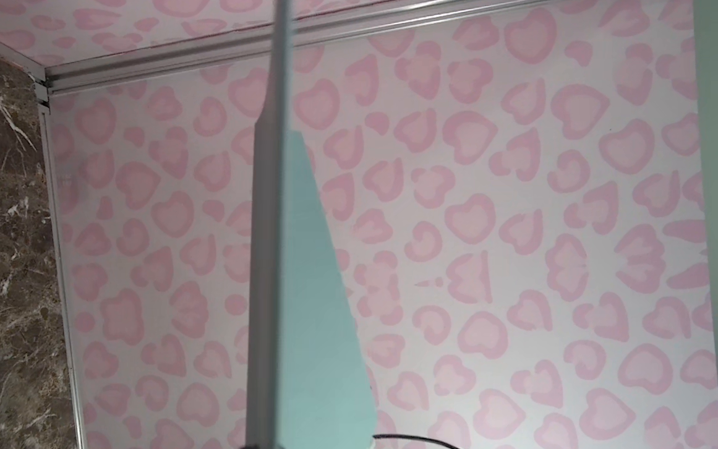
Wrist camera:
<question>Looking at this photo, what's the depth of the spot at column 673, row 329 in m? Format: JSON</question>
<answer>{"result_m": 0.714}</answer>
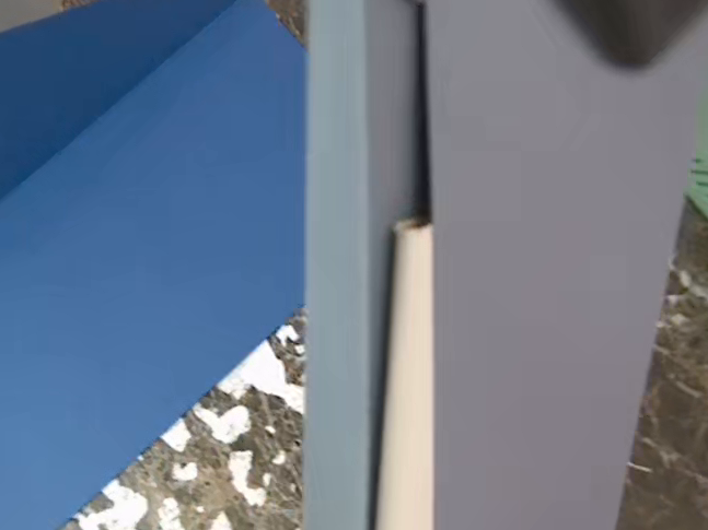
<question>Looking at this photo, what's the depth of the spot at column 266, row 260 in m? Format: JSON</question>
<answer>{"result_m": 0.298}</answer>
